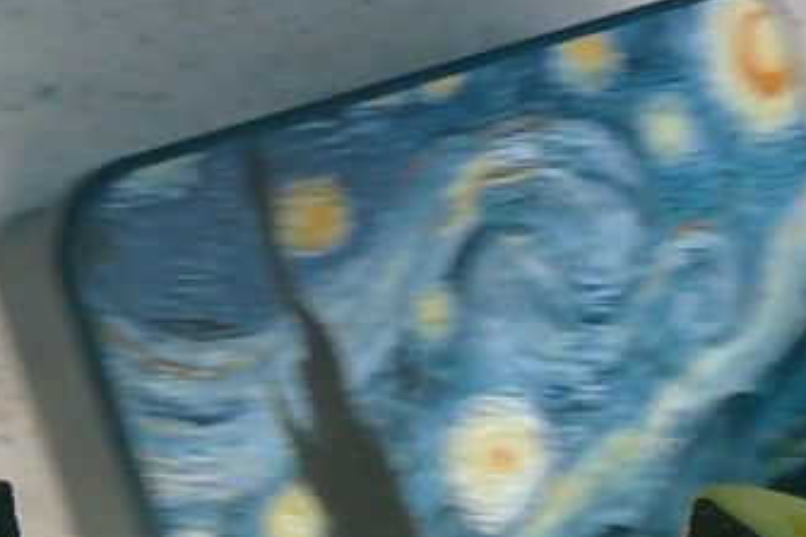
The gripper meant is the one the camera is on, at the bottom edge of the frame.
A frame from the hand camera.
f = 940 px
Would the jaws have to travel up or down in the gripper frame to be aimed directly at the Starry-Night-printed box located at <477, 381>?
down
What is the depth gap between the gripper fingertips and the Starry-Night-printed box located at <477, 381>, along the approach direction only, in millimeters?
61 mm
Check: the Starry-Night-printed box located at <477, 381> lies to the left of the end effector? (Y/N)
N
